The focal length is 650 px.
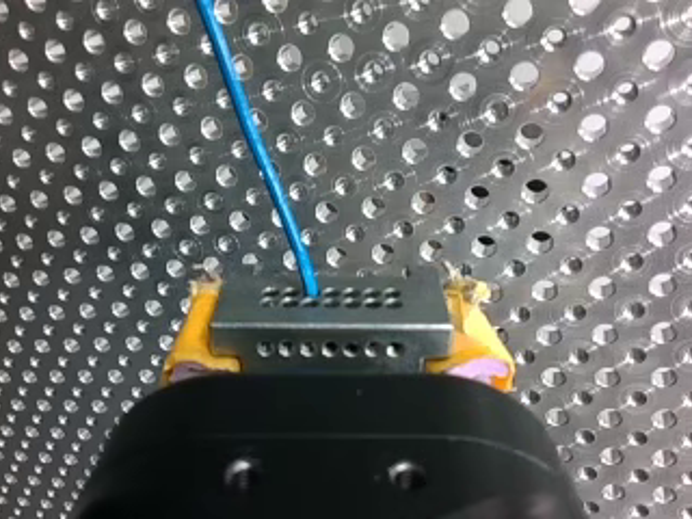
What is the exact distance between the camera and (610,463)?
27.6cm

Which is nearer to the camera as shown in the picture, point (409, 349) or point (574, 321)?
point (409, 349)

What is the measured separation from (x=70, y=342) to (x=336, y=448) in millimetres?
307

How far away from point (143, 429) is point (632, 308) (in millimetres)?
211

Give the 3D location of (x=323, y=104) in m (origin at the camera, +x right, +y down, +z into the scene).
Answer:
(-0.008, -0.057, 0.243)

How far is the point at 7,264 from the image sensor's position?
0.330 meters

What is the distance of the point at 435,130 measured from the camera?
0.771ft

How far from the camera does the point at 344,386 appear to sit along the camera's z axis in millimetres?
86

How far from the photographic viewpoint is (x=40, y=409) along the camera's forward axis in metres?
0.374

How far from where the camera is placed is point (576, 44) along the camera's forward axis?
0.210 m

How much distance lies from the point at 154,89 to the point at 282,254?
0.274 feet

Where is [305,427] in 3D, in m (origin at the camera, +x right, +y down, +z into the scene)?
(-0.005, 0.021, 0.079)

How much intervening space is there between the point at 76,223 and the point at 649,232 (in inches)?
9.61

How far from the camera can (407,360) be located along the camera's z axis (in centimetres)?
11.1

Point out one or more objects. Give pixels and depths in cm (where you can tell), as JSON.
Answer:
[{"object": "blue cable", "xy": [258, 139]}, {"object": "grey connector", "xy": [331, 310], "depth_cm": 11.3}]

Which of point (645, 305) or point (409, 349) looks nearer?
point (409, 349)

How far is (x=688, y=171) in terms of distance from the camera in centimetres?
21.8

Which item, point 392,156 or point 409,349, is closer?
point 409,349
